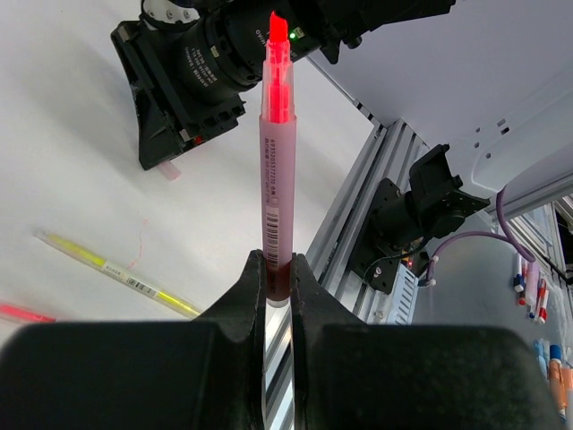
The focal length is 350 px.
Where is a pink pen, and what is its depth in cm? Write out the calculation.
Location: (277, 123)
Edge pixels: (260, 159), (295, 159)
Span in pixels = 295 - 260 = 35 px
Real span ~ 1.0 cm
Distance = focal length * real span / span in pixels = 350 * 1.0 / 35 = 10.0 cm
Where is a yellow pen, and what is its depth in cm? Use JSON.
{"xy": [76, 251], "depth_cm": 27.1}
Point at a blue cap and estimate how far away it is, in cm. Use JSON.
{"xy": [553, 349], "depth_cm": 3.4}
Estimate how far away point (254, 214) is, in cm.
39.2
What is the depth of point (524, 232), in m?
0.819
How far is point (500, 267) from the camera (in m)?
0.667
